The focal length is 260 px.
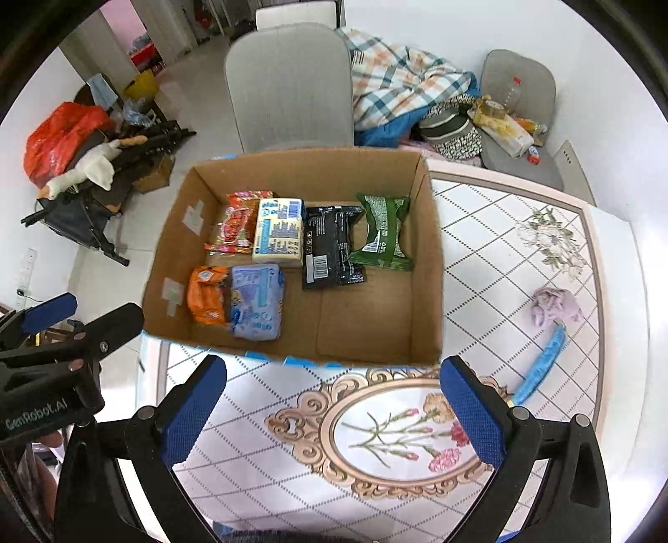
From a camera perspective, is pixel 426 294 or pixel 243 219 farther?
pixel 243 219

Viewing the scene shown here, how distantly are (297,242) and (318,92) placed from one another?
561 millimetres

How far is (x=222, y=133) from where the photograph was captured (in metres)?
1.441

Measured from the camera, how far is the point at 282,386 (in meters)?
0.314

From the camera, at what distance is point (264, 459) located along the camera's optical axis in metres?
0.287

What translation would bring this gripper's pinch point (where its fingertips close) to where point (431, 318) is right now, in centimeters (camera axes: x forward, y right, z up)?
(10.3, 9.5, 0.4)

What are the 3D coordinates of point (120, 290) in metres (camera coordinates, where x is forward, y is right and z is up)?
(1.185, -1.291, -0.039)

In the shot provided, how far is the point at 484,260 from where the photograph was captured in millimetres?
334

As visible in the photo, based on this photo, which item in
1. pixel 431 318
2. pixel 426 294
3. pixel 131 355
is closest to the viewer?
pixel 431 318

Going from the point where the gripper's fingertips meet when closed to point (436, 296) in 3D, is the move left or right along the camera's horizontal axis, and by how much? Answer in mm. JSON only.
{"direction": "right", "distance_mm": 97}

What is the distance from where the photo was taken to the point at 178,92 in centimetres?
180.8

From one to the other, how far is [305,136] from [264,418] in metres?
0.786

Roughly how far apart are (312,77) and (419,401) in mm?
785

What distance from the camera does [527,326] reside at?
0.983ft

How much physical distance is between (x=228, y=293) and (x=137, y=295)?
1267 millimetres

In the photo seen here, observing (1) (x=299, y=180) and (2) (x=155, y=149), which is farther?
(2) (x=155, y=149)

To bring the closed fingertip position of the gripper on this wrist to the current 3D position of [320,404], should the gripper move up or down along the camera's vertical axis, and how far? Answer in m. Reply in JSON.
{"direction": "down", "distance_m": 0.118}

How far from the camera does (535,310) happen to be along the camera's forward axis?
0.941 ft

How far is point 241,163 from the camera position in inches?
12.00

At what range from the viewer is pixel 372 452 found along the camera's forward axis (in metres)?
0.279

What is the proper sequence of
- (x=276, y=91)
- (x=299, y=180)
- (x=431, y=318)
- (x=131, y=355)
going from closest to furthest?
(x=431, y=318) → (x=299, y=180) → (x=276, y=91) → (x=131, y=355)

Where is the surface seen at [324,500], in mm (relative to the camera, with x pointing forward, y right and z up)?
(262, -10, -299)

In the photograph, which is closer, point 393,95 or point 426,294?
point 426,294

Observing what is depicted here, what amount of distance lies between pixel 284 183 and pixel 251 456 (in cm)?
39.1

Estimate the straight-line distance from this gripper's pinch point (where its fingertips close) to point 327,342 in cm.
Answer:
19.0

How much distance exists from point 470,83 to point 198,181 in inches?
37.92

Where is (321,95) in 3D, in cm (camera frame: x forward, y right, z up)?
(59.3, -2.7, 54.0)
